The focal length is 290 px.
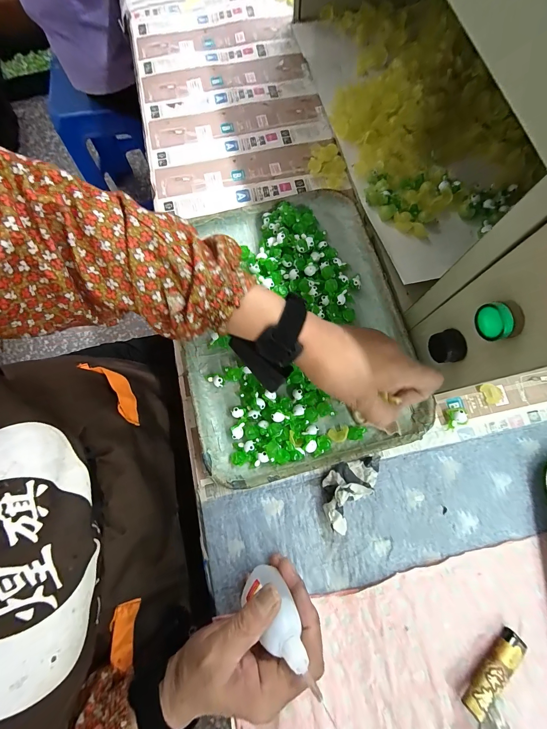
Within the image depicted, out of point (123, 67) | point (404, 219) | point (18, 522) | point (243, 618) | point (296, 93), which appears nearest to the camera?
point (18, 522)

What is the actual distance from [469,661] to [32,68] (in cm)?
274.9

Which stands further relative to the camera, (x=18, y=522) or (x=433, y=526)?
(x=433, y=526)

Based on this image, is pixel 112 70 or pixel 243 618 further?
pixel 112 70

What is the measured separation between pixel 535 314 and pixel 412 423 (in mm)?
171

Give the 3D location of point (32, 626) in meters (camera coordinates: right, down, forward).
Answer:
(-0.136, 0.148, 0.165)

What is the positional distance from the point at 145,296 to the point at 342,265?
0.824ft

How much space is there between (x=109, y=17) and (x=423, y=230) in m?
0.917

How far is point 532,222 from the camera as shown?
18.5 centimetres

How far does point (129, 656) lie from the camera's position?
1.014 ft

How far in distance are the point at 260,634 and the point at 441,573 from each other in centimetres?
19.7

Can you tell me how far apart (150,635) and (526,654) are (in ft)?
1.226

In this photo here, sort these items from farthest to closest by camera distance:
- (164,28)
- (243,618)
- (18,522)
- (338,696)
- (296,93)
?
(164,28), (296,93), (338,696), (243,618), (18,522)

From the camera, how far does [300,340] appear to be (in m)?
0.247

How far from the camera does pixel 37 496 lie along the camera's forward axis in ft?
0.668

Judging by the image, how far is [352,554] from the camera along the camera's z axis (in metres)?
0.309

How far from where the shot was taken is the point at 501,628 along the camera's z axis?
0.953 ft

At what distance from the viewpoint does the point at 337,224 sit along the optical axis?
1.324 feet

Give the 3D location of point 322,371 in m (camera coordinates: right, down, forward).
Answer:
(0.042, 0.006, 0.249)

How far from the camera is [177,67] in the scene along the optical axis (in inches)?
19.99

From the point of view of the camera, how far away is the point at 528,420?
1.125 ft

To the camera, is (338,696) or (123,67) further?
(123,67)

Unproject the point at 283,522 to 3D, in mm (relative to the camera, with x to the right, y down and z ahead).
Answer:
(10, 171, 317)
